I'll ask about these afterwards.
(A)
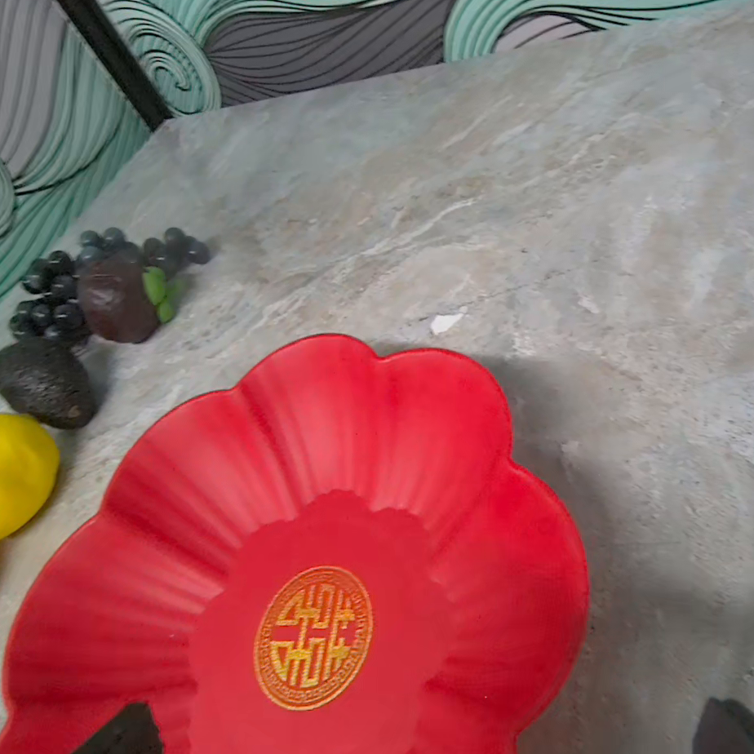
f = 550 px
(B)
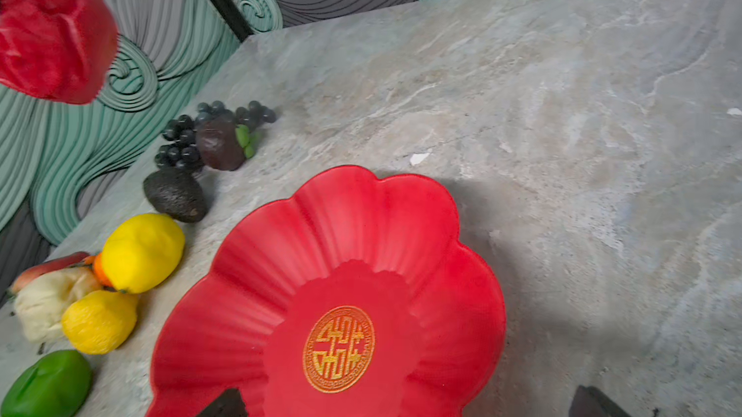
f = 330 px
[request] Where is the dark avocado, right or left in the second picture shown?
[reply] left
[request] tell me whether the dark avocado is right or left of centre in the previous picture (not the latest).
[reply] left
